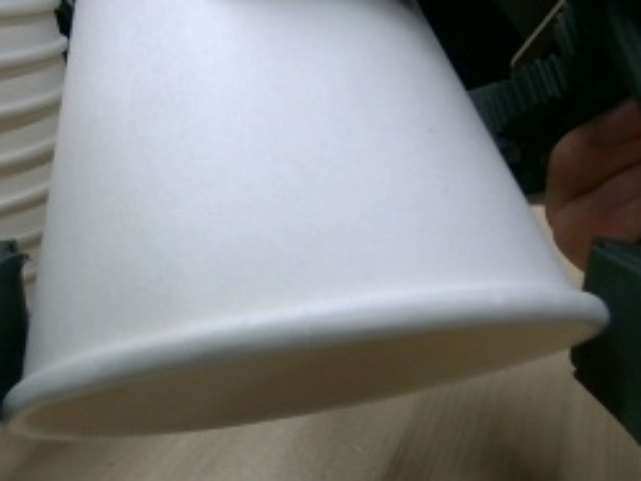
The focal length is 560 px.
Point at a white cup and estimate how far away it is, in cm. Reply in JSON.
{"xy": [298, 265], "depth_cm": 5.7}
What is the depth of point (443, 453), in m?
0.181
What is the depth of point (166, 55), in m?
0.069
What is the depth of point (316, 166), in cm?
6.1
